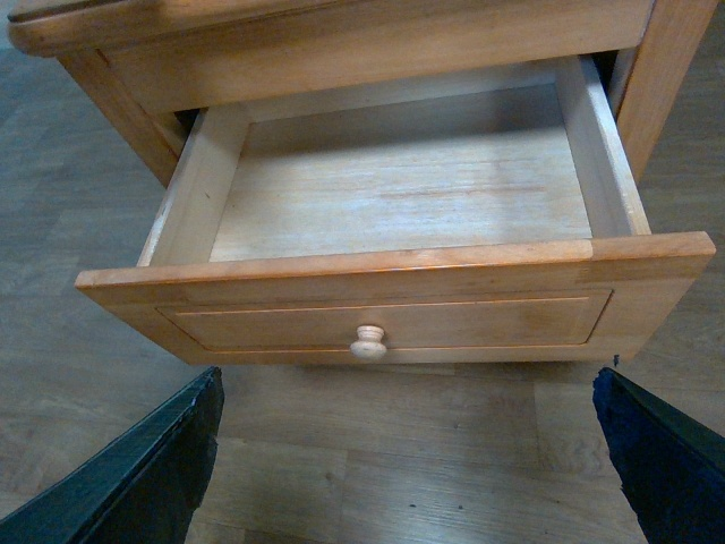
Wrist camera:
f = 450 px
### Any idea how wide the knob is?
Best guess: 0.020 m.

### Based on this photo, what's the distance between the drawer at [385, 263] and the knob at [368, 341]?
Around 0.075 m.

